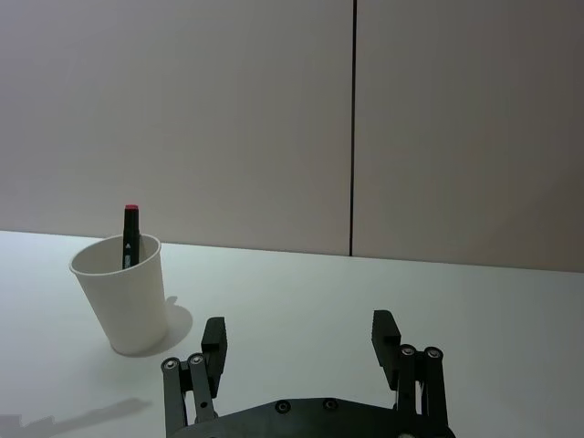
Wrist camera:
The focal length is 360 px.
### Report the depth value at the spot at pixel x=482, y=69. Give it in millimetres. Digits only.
412

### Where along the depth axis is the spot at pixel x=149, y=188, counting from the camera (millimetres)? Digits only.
597

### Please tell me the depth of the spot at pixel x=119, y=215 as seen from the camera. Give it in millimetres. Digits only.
635

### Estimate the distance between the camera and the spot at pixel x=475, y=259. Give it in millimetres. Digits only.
518

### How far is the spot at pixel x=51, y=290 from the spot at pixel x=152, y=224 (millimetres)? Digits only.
180

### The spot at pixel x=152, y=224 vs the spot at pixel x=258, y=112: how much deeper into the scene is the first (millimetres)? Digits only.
123

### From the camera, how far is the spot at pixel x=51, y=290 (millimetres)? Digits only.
516

